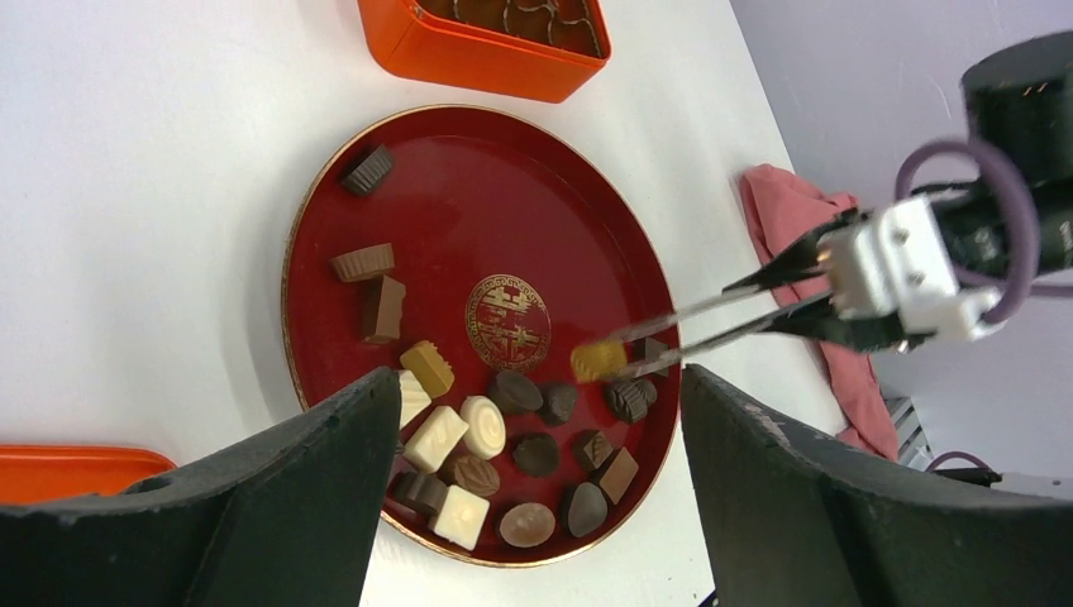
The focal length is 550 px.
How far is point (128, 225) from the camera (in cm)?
25.6
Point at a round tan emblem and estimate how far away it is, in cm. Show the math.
Pixel: (508, 323)
Edge pixels: (508, 275), (508, 368)
Apparent span = 368 − 275 = 93 px
Physical span ≈ 6.6 cm
Depth = focal length × physical span / apparent span = 550 × 6.6 / 93 = 39.0 cm
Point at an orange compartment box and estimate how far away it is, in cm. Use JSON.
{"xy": [440, 51], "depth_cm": 36.2}
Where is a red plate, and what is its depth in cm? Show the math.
Pixel: (497, 214)
Edge pixels: (425, 109), (491, 377)
Apparent span = √((491 − 425)² + (377 − 109)²) = 276 px
Physical span ≈ 17.9 cm
Depth = focal length × physical span / apparent span = 550 × 17.9 / 276 = 35.7 cm
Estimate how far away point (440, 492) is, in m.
0.294
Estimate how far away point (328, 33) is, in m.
0.351
